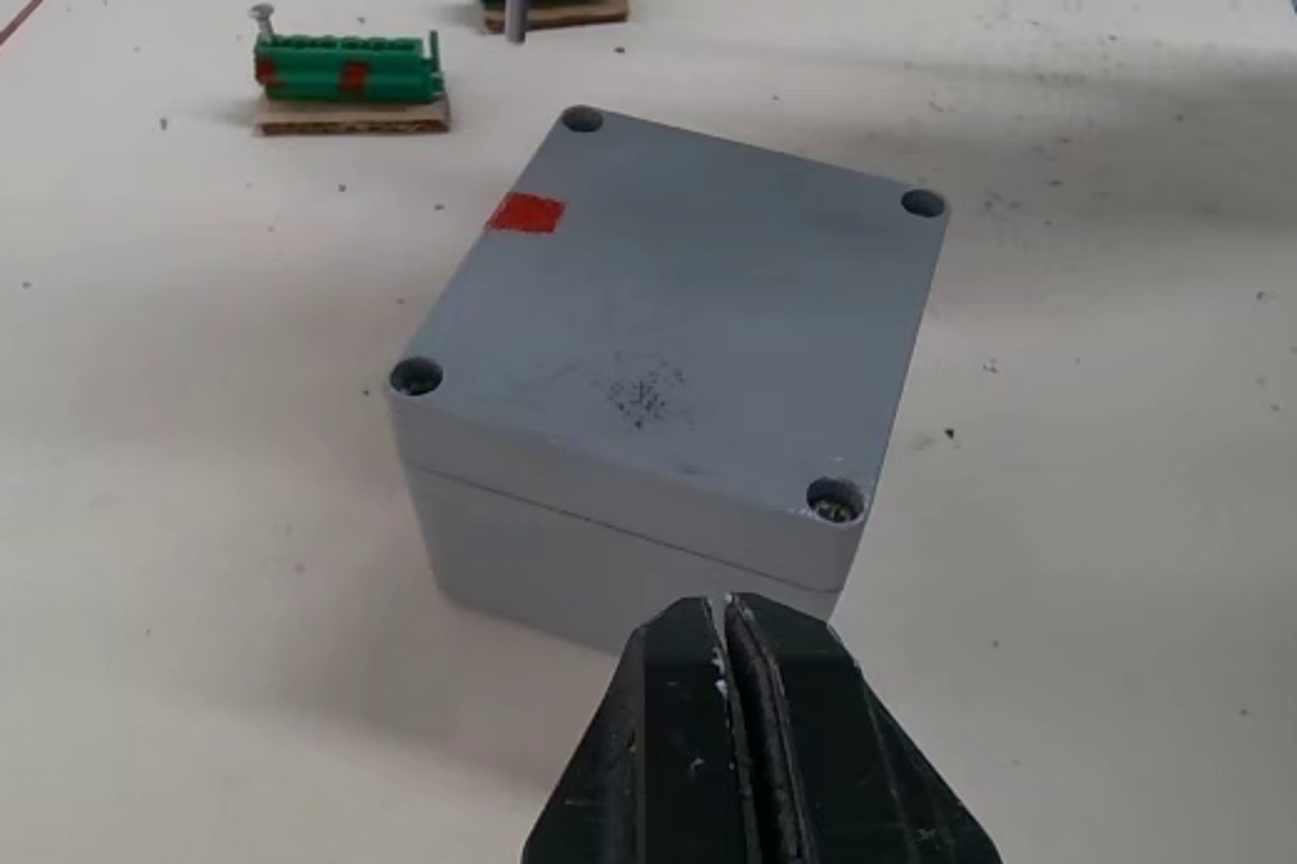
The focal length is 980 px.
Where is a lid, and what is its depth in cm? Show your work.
Position in the image: (673, 337)
Opposite edges: (464, 264), (897, 398)
Size in pixels = √((897 − 464)² + (398 − 264)²) = 453 px
Physical size ≈ 6.9 cm
Distance = focal length × physical size / size in pixels = 980 × 6.9 / 453 = 14.9 cm
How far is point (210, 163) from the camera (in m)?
0.254
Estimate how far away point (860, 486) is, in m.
0.131
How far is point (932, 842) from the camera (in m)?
0.064
